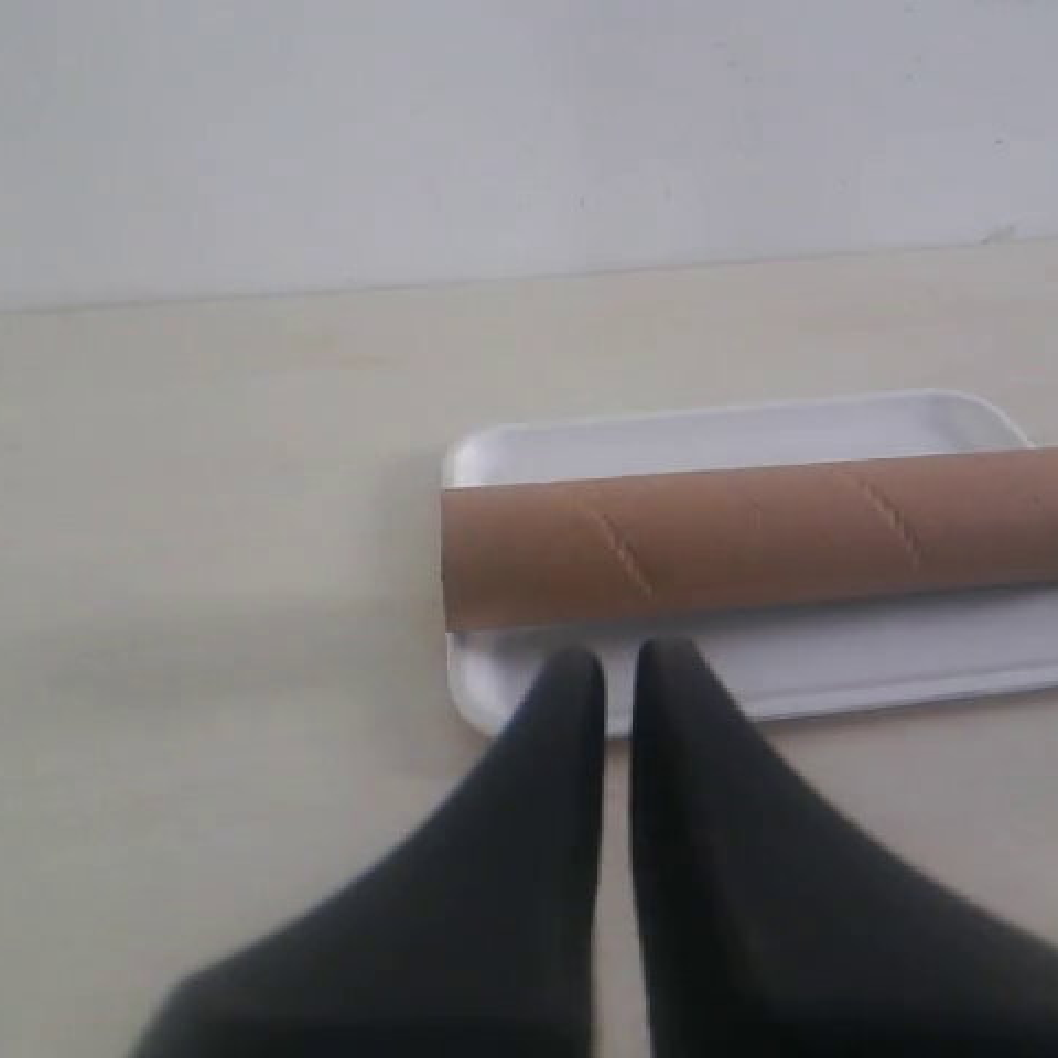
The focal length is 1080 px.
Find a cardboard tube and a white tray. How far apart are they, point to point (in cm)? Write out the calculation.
Cardboard tube: pixel (605, 549), depth ≈ 36.5 cm
White tray: pixel (957, 644), depth ≈ 39.1 cm
Offset in the image plane ≈ 13.1 cm
Depth offset = 39.1 - 36.5 = 2.6 cm
Straight-line distance = √(offset in the image plane² + depth offset²) = √(13.1² + 2.6²) = 13.4 cm
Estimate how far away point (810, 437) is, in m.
0.51
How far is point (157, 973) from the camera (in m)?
0.29
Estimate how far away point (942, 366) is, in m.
0.57
